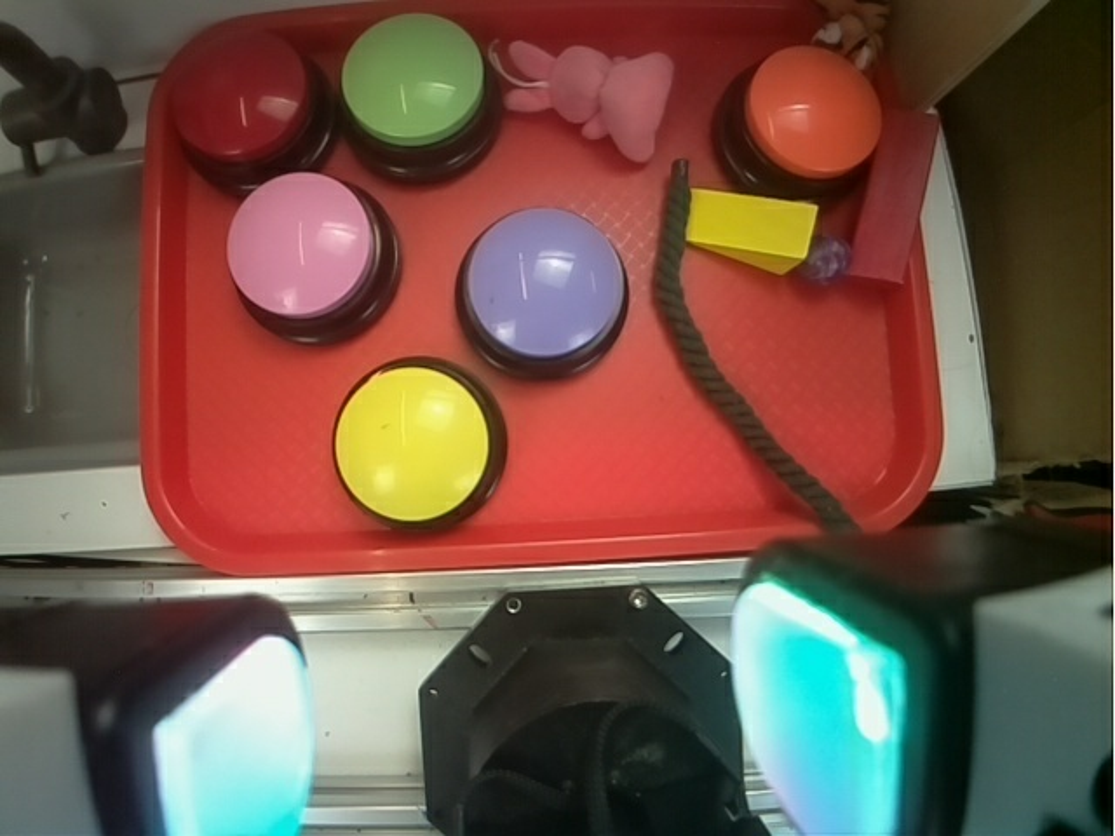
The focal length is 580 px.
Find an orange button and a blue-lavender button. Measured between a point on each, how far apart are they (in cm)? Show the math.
Orange button: at (802, 110), depth ≈ 27.5 cm
Blue-lavender button: at (544, 288), depth ≈ 27.0 cm
Difference across the image ≈ 15.8 cm
Depth difference = 27.5 - 27.0 = 0.5 cm
Straight-line distance = √(difference across the image² + depth difference²) = √(15.8² + 0.5²) = 15.8 cm
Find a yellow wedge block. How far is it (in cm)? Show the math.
Pixel: (753, 229)
Edges: (687, 224), (812, 241)
Apparent size = √((812 - 687)² + (241 - 224)²) = 126 px
True size ≈ 6.3 cm
Distance = focal length × true size / apparent size = 580 × 6.3 / 126 = 29.0 cm
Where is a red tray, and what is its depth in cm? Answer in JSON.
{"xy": [190, 505], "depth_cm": 29.9}
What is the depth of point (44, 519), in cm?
30.6
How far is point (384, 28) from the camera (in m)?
0.276
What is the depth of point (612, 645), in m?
0.273
